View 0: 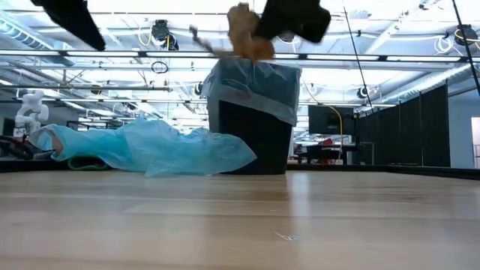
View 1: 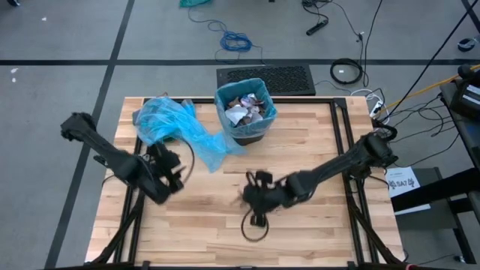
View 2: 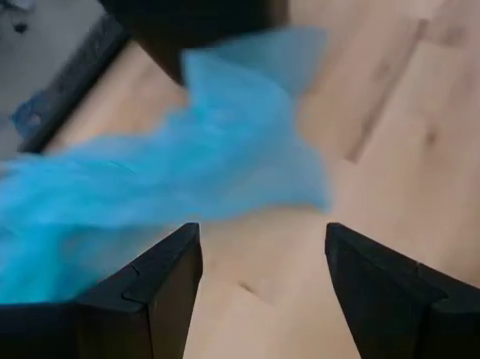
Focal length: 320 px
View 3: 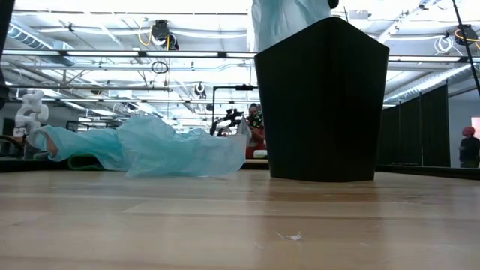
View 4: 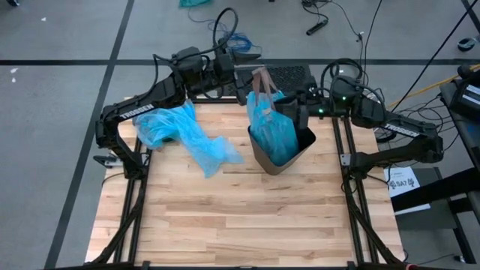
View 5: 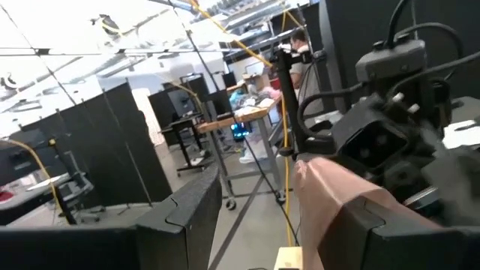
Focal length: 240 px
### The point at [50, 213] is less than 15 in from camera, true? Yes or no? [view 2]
yes

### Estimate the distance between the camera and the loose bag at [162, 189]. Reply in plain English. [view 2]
The loose bag at [162, 189] sits about 9.9 in away.

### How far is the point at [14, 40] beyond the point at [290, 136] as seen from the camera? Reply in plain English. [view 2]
By about 64.8 in.

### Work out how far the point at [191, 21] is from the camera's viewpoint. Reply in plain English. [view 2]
11.3 in from the camera.

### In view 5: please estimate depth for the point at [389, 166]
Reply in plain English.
Depth: 8.1 in.

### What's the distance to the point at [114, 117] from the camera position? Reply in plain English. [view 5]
Depth: 129.0 in.

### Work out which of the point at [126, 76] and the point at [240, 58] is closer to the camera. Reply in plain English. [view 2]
The point at [240, 58], I think.

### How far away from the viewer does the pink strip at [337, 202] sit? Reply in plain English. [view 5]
Close to 2.9 in.

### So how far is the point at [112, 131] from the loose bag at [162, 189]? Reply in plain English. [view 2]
Somewhere around 7.9 in.

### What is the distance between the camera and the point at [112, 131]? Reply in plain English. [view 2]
Close to 16.2 in.

